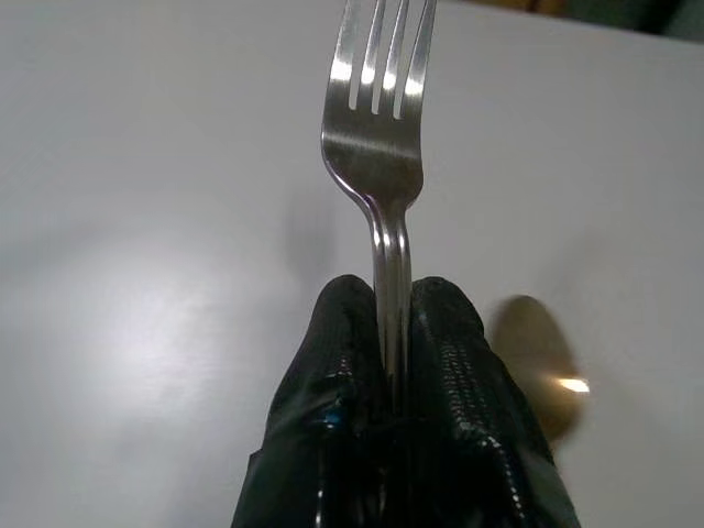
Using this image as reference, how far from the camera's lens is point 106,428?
0.154 m

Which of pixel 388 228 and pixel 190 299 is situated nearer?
pixel 388 228

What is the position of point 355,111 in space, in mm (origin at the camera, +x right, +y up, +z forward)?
(1, 37, 113)

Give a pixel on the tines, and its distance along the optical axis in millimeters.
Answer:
[371,68], 116 millimeters

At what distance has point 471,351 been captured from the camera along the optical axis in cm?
6.9

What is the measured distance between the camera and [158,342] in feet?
0.579

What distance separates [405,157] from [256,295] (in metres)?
0.109

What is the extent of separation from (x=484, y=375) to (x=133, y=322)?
15.9cm

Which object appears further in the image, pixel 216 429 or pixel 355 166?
pixel 216 429

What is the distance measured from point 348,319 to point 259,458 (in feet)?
0.084

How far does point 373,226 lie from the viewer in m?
0.101

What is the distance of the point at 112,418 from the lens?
0.156 meters

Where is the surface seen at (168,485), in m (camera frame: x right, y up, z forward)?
(-0.060, -0.074, 0.144)

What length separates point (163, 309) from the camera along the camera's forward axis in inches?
7.31

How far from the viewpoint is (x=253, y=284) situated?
0.200 m

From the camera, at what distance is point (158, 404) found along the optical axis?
0.161 metres

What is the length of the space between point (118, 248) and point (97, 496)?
105mm

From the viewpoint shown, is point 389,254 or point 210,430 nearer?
point 389,254
